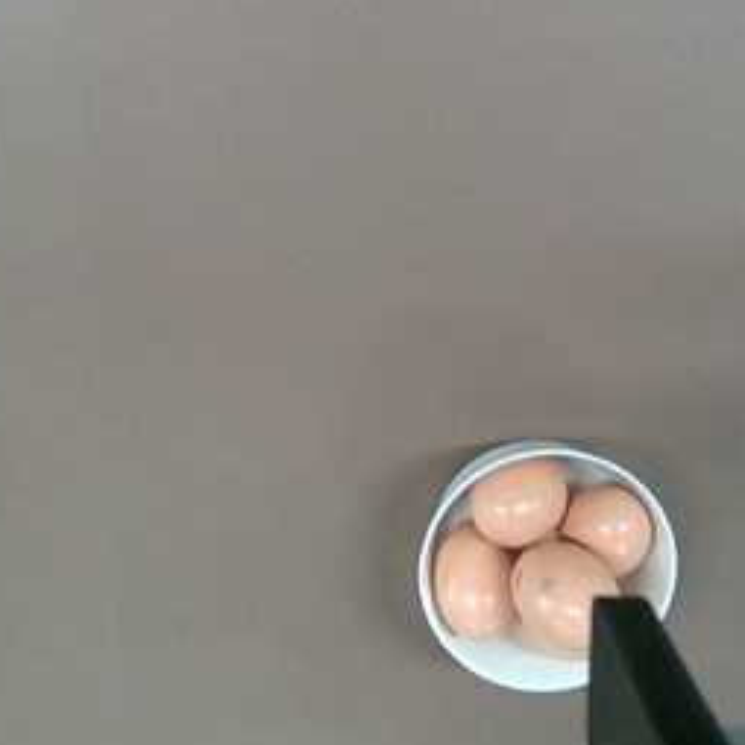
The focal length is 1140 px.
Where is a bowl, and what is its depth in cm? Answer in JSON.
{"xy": [500, 658], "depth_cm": 52.3}
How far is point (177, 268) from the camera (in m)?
0.542
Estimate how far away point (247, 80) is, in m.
0.529
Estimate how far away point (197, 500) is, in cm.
55.9
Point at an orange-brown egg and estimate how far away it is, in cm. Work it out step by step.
Location: (467, 567)
Opposite edges: (466, 525), (478, 639)
Size in pixels = √((478 − 466)² + (639 − 525)²) = 115 px
True size ≈ 5.0 cm
Depth = focal length × true size ÷ size in pixels = 1140 × 5.0 ÷ 115 = 49.6 cm
